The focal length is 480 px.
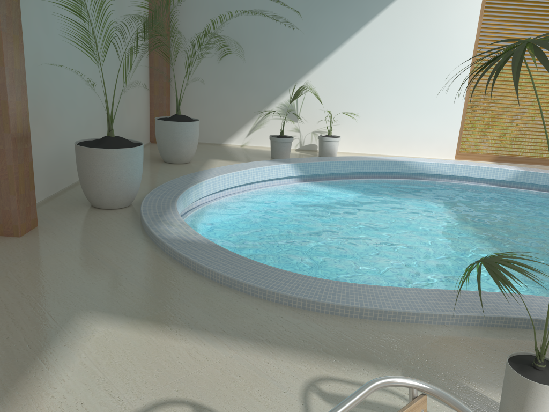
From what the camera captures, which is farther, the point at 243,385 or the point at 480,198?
the point at 480,198

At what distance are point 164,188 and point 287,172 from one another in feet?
7.93

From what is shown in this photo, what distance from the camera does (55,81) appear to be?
16.4 ft

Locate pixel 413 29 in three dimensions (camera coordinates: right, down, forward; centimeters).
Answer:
(244, -310, 837)

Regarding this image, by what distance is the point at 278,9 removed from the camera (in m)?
8.34

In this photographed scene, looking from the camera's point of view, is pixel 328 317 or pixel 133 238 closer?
pixel 328 317

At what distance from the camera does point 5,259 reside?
3509mm

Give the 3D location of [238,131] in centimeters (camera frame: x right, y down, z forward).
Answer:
(-68, -140, 895)

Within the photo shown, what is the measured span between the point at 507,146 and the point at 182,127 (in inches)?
488

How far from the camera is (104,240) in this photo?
158 inches

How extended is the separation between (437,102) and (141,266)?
6.92 m

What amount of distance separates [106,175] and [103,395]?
2796mm

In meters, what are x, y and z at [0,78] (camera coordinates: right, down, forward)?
(-2.07, -0.96, 3.59)

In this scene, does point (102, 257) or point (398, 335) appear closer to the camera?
point (398, 335)

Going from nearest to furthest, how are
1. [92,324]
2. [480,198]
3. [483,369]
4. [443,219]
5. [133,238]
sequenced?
[483,369] → [92,324] → [133,238] → [443,219] → [480,198]

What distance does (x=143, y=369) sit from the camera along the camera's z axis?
2.38 m

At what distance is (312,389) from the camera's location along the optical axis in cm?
231

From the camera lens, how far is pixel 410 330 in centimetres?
291

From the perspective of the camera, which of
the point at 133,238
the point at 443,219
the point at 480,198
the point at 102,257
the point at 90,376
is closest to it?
the point at 90,376

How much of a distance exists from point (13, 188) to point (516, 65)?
370 centimetres

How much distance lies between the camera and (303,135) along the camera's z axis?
8941mm

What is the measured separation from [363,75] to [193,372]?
729 cm

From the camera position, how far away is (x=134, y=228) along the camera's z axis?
4.32 metres
